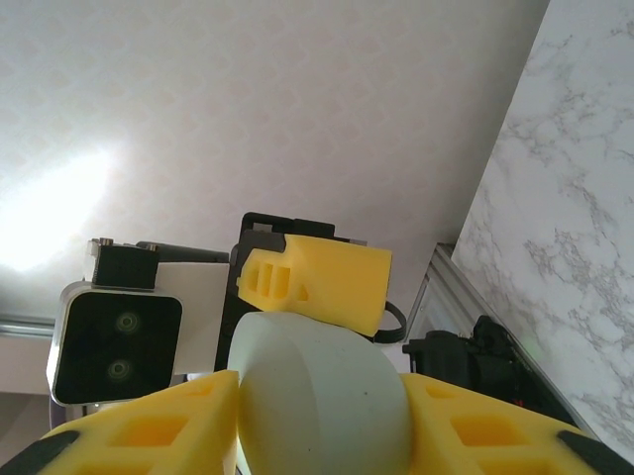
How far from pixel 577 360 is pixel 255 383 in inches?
18.08

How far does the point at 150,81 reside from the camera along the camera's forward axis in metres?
0.58

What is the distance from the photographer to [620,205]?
1.300ft

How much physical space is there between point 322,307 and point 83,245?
71.1cm

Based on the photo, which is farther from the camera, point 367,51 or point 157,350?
point 367,51

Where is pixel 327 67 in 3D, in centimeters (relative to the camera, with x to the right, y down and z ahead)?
(1.6, -27.0, 60.9)

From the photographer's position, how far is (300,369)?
0.246 ft

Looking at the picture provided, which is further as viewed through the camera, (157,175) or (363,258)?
(157,175)

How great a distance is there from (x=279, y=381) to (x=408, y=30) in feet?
2.13

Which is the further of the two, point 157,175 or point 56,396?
point 157,175

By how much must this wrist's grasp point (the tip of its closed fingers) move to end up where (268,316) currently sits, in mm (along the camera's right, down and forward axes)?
(-12, -17, 4)

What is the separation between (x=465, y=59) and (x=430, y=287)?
0.41 metres

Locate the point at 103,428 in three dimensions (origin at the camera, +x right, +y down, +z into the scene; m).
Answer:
(-0.036, 0.031, 0.065)

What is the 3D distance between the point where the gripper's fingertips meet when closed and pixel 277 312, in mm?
23

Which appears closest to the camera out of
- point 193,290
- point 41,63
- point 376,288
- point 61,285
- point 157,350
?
point 376,288

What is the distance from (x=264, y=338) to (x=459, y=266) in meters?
0.65

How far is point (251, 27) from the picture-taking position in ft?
1.87

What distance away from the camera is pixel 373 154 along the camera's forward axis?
26.75 inches

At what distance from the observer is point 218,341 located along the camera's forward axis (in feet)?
0.57

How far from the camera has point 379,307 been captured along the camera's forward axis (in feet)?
0.37

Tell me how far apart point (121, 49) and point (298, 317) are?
618 millimetres

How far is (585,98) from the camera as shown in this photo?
45.9cm

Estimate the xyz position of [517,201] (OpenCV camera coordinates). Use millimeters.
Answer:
(286, -56, 556)

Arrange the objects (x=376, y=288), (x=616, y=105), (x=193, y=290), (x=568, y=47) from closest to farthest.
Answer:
(x=376, y=288) → (x=193, y=290) → (x=616, y=105) → (x=568, y=47)

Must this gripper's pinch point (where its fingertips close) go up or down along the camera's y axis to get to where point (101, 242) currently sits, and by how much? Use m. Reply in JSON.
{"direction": "up", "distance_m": 0.035}

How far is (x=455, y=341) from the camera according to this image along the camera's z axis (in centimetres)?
47.5

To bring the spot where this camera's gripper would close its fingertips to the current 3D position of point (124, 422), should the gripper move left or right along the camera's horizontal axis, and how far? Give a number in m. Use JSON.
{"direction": "left", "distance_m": 0.034}
